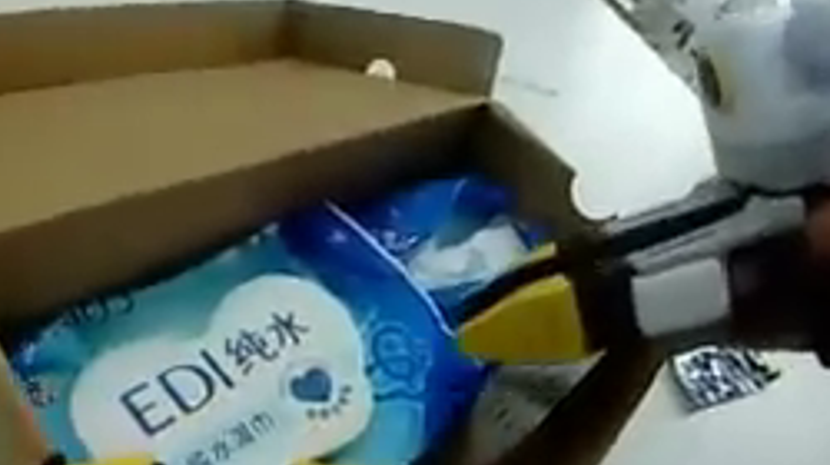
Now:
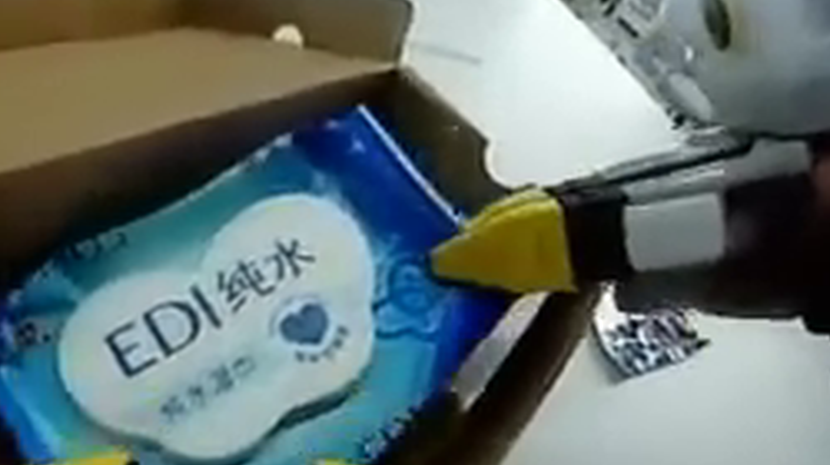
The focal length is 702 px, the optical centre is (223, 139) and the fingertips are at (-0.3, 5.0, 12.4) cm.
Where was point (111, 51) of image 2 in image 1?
[215, 81]
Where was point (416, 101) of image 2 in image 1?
[505, 135]
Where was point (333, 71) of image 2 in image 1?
[428, 105]
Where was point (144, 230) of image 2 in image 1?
[255, 256]
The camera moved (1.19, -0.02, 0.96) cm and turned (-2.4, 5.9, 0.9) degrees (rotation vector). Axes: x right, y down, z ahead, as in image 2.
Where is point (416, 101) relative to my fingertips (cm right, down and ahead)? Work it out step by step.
In image 1: (505, 135)
Lens distortion: small
With the camera's turn undone = (505, 135) rotated by (2.4, -5.9, -0.9) degrees = (424, 102)
Shift in x = 424 - 416 = 8 px, too small to triangulate
Depth by eye ≈ 34.3 cm
Right of the camera ≈ 9.7 cm
Down from the camera ≈ -1.9 cm
Offset = (right, down, depth) - fingertips = (9.7, -1.9, 34.3) - (-0.3, 5.0, 12.4) = (10.0, -6.9, 21.9) cm
Would closing now pinch that exact spot? no
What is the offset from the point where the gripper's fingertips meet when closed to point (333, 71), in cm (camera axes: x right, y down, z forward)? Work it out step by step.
In image 1: (428, 105)
Lens distortion: too large to triangulate
Depth by eye ≈ 32.9 cm
Right of the camera = (x - centre x) × depth / focal length = (333 - 223) × 32.9 / 702 = 5.2 cm
Down from the camera = (y - centre y) × depth / focal length = (71 - 139) × 32.9 / 702 = -3.2 cm
Offset = (right, down, depth) - fingertips = (5.2, -3.2, 32.9) - (-0.3, 5.0, 12.4) = (5.5, -8.2, 20.5) cm
Would closing now pinch that exact spot? no
